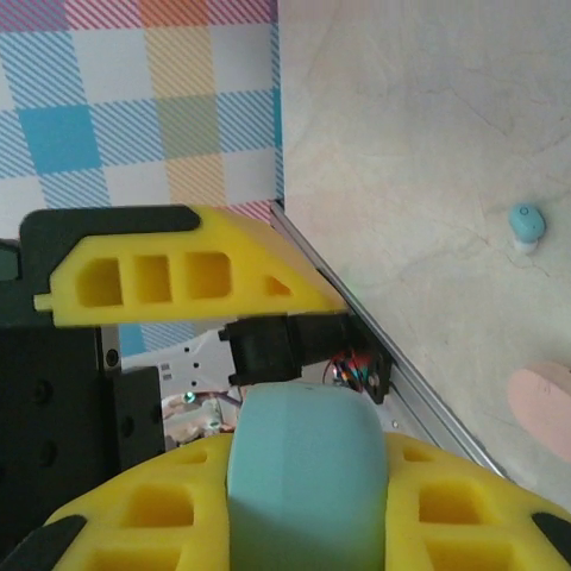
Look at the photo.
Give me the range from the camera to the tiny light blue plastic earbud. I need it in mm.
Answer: Roughly 249 mm
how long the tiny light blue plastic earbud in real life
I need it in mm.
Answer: Roughly 25 mm
